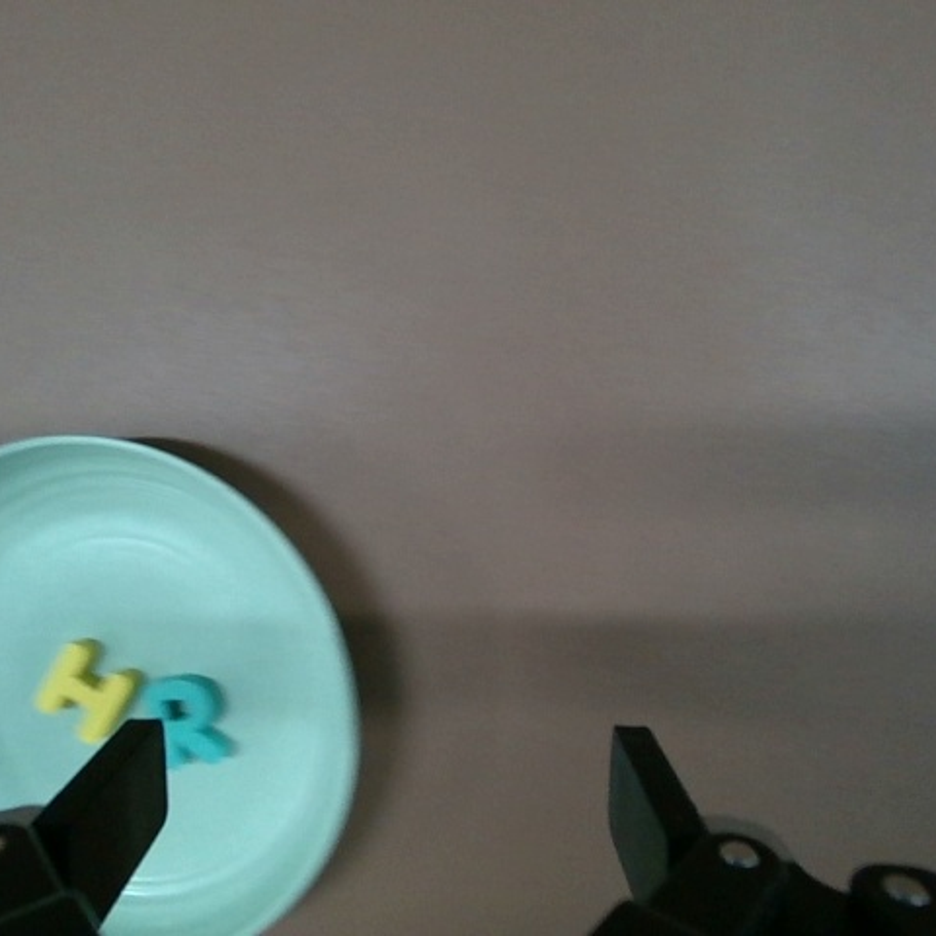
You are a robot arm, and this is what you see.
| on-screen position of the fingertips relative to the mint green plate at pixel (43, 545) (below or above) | below |
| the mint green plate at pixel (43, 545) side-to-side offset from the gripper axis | 14.3 centimetres left |
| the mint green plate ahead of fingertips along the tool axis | 13.1 centimetres |
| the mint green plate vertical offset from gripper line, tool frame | 2.4 centimetres up |
